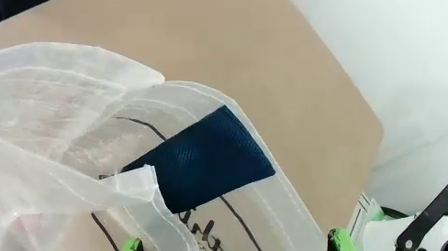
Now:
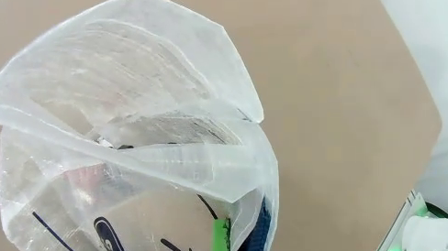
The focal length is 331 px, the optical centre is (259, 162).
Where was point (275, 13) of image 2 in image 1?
[207, 47]
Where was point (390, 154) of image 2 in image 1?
[334, 165]
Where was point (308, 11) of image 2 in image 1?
[237, 42]
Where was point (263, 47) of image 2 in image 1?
[199, 80]
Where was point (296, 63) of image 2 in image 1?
[232, 92]
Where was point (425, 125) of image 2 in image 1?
[365, 133]
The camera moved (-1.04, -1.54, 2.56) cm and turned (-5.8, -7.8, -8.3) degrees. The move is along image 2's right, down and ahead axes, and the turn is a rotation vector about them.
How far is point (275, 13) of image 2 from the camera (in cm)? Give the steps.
Same point in image 1: (207, 47)
Lens distortion: too large to triangulate
Depth: about 47.6 cm
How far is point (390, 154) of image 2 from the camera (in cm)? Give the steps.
Same point in image 1: (334, 165)
Lens distortion: too large to triangulate
Depth: about 58.0 cm
